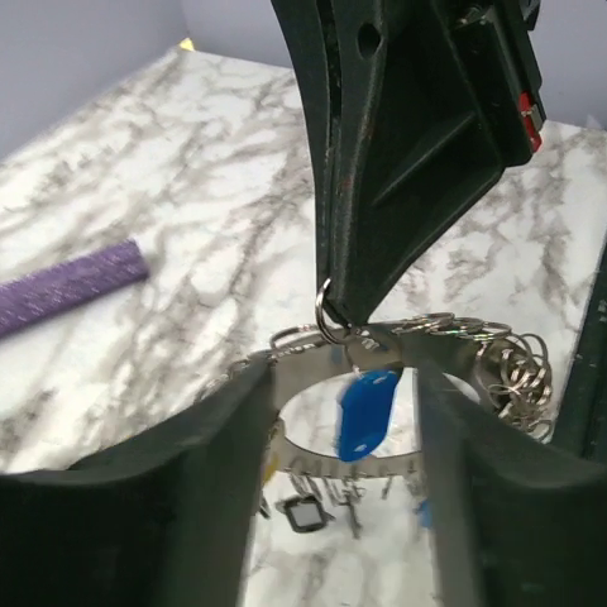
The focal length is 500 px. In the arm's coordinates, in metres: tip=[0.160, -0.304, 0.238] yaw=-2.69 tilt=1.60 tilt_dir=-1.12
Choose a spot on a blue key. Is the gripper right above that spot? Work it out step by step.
Blue key: pixel (366, 401)
Going straight down, the gripper lands at: (346, 389)
Offset right in the image ~ 0.006 m
Offset up in the image ~ -0.002 m
Image right, in the arm's axes = (cos(yaw), sin(yaw)) = (cos(-2.69), sin(-2.69)) = (-0.900, -0.436)
Image up, in the arm's axes = (-sin(yaw), cos(yaw)) = (0.436, -0.900)
Move = offset right * image right + offset up * image up = 0.006 * (-0.900, -0.436) + (-0.002) * (0.436, -0.900) = (-0.006, -0.001) m
Target = tip + move = (0.160, -0.304) + (-0.006, -0.001) = (0.154, -0.305) m
Length of the move = sqrt((-0.006)**2 + (-0.001)**2) = 0.006 m
Lined up (within 0.02 m)? 0.006 < 0.02, so yes
